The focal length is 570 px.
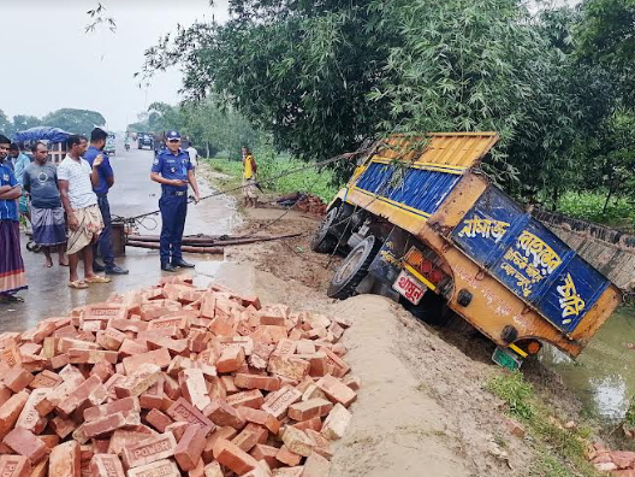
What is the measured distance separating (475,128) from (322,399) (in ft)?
18.8

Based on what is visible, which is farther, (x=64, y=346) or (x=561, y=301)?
(x=561, y=301)

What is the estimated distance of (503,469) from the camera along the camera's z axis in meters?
3.38

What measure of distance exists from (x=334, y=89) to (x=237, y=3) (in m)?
3.03

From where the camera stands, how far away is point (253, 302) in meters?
5.17

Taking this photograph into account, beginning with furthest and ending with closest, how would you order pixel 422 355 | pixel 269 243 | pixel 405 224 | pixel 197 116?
pixel 197 116
pixel 269 243
pixel 405 224
pixel 422 355

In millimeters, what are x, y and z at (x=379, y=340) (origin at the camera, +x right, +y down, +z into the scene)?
(528, 867, 4830)

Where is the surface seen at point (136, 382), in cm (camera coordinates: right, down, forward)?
(-110, 87, 345)

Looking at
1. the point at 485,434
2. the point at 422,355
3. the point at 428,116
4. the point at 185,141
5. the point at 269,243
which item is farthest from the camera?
the point at 185,141

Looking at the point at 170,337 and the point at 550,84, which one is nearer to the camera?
the point at 170,337

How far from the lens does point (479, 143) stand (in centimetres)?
619

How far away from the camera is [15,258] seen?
5.88 meters

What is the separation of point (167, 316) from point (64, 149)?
388 inches

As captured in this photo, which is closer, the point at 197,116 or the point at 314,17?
the point at 314,17

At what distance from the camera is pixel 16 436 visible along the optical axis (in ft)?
10.3

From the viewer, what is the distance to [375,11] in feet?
33.6

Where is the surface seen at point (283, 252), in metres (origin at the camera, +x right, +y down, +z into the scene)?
(-0.59, 0.24, 9.72)

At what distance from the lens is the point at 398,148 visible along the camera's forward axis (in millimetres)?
8362

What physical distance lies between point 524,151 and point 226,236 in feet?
19.6

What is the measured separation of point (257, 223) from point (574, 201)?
996 centimetres

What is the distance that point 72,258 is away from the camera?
667cm

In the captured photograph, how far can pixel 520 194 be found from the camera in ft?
38.7

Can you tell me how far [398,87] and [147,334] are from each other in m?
6.23
